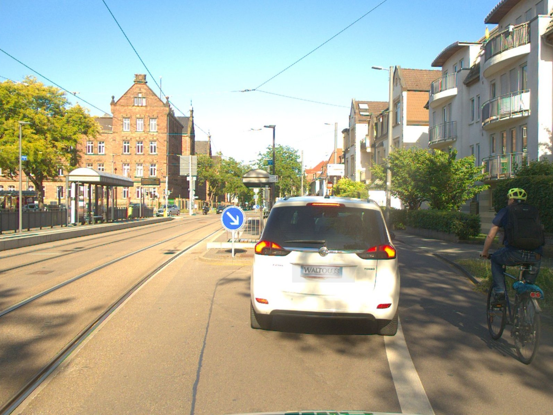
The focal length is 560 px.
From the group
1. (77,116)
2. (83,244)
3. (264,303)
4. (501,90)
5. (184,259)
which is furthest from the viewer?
(77,116)

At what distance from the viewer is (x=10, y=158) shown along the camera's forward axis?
49612 millimetres

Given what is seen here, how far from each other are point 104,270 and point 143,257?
300 centimetres

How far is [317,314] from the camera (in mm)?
6186

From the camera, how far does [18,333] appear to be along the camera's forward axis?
6.77m

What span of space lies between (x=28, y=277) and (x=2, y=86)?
4653 centimetres

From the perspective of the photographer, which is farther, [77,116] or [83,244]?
[77,116]

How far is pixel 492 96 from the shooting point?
1175 inches

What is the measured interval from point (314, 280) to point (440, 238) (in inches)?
787

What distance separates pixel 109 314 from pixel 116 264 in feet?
22.4

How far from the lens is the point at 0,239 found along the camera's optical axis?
772 inches

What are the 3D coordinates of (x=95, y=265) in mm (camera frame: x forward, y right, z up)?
(14303, -4558, -1382)

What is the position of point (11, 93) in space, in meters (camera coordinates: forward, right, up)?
(54.09, -25.11, 10.32)

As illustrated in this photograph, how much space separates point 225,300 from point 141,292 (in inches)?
68.8

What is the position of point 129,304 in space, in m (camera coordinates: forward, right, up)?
(8.74, -2.27, -1.42)

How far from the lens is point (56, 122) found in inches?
2253

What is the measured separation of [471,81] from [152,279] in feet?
90.1

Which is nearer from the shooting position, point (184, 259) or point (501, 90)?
point (184, 259)

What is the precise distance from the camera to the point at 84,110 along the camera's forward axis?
2234 inches

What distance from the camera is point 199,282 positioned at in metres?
11.1

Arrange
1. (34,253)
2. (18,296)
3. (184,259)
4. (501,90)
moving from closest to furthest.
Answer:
(18,296) → (184,259) → (34,253) → (501,90)

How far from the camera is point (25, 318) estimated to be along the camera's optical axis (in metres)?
7.73

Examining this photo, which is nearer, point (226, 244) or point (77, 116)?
point (226, 244)
